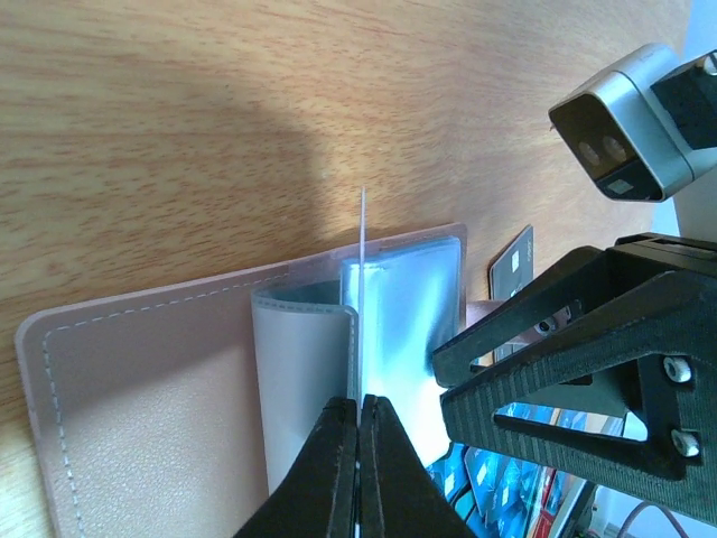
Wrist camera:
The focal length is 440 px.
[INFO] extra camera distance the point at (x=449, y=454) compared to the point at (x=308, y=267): 9.4cm
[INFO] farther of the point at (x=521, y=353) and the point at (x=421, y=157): The point at (x=421, y=157)
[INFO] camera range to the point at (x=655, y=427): 12.3cm
